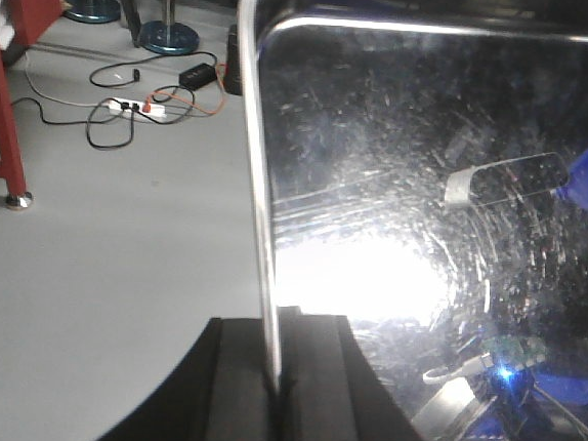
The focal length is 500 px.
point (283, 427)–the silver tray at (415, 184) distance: 0.15 m.
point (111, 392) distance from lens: 1.23 m.
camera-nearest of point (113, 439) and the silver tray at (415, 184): Point (113, 439).
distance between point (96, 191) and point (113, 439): 1.74 m.
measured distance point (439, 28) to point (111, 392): 1.24 m.
